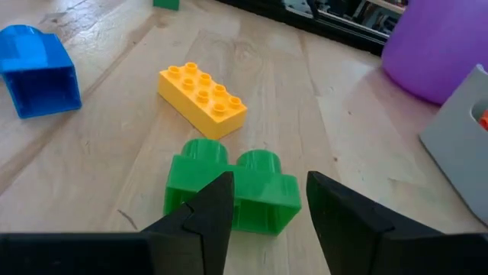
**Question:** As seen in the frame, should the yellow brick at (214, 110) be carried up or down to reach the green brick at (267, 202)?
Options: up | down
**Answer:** down

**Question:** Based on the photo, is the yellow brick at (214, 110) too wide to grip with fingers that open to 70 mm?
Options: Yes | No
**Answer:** No

